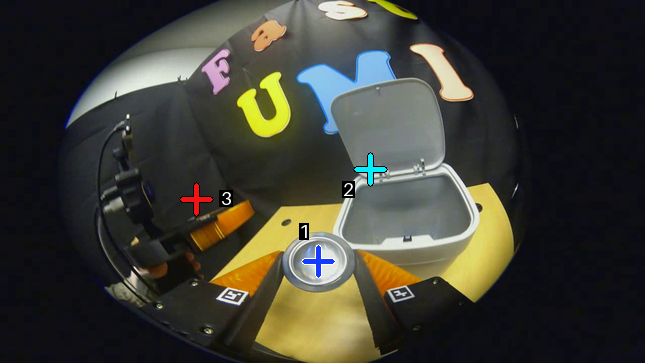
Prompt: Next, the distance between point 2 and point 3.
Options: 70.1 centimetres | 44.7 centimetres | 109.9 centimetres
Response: 109.9 centimetres

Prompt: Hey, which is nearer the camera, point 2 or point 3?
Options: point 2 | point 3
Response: point 2

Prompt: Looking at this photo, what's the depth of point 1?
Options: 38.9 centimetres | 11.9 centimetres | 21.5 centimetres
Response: 11.9 centimetres

